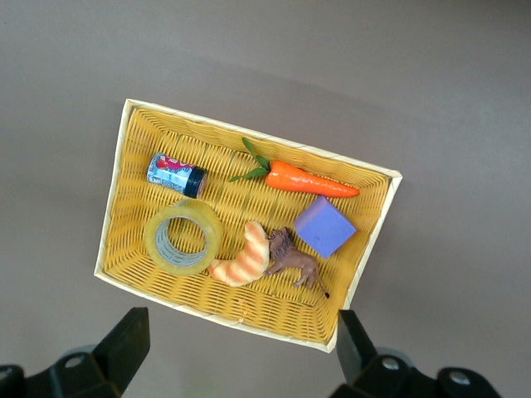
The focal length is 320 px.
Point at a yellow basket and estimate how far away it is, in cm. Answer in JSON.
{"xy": [268, 307], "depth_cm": 52.2}
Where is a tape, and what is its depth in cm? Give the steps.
Pixel: (177, 263)
Opposite edges: (148, 254), (220, 223)
Size in the image = √((220 − 148)² + (254 − 223)²) = 78 px
True size ≈ 11.9 cm
Depth = focal length × true size / size in the image = 320 × 11.9 / 78 = 48.8 cm
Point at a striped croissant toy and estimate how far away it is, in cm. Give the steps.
Pixel: (241, 271)
Opposite edges: (224, 282), (266, 236)
Size in the image = √((266 − 224)² + (282 − 236)²) = 62 px
True size ≈ 10.1 cm
Depth = focal length × true size / size in the image = 320 × 10.1 / 62 = 52.1 cm
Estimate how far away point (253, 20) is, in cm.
46.3
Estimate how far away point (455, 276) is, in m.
0.52
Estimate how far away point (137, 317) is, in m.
0.14
